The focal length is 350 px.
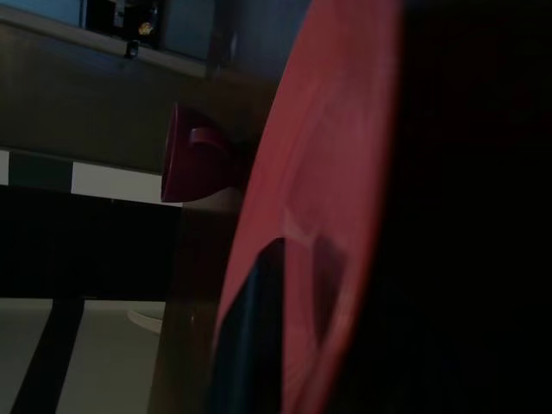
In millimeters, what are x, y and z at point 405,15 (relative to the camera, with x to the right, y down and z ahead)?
(46, -66, 123)

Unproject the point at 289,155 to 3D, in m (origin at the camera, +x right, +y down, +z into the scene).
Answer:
(0.007, -0.022, 0.168)

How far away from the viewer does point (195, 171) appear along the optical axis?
1.071 ft

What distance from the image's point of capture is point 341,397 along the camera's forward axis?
0.079 m

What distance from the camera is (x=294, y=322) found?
0.101 m

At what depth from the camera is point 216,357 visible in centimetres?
8.7

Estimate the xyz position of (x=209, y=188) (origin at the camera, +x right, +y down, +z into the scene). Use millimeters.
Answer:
(-65, -14, 343)

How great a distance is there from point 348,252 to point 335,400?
0.037 m

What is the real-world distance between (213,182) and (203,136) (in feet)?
0.162

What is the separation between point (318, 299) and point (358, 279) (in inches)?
0.67

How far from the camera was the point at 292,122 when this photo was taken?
0.563ft

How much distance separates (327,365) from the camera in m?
0.083

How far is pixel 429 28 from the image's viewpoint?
0.114 m

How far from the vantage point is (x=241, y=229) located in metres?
0.206

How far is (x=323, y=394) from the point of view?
8.2cm

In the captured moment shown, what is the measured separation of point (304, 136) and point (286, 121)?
18 millimetres
